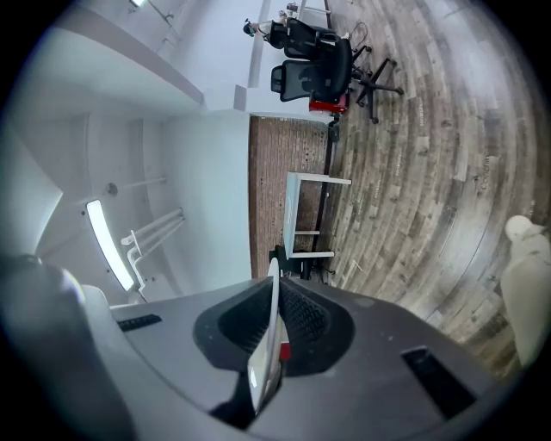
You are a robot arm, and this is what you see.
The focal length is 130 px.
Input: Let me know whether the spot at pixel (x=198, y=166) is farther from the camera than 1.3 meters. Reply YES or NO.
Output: YES.
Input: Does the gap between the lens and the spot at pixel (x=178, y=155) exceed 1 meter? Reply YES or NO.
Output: YES.
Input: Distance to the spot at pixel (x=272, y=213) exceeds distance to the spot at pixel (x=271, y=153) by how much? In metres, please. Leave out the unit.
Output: 0.40
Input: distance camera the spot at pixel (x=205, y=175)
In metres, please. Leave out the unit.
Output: 2.13
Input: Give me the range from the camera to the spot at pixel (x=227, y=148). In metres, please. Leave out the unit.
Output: 1.99
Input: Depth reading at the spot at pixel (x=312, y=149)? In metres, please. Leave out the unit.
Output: 2.17
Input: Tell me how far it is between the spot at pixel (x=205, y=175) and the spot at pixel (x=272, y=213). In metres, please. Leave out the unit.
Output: 1.45
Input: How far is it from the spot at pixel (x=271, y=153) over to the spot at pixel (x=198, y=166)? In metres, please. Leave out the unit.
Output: 1.35
